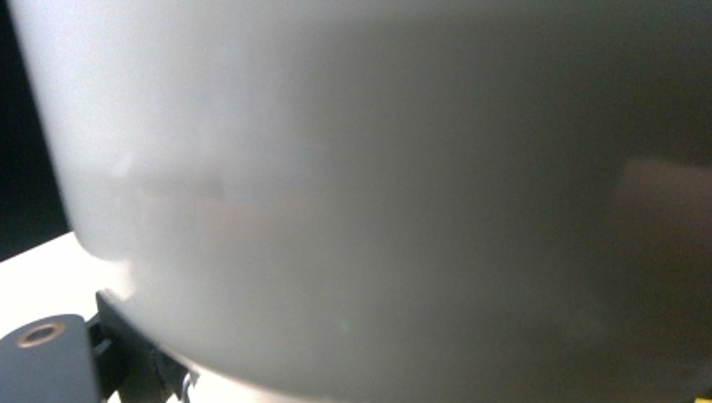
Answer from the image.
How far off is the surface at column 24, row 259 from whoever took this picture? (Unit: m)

0.52m or so.

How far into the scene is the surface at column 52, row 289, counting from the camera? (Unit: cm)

Estimated at 46cm.

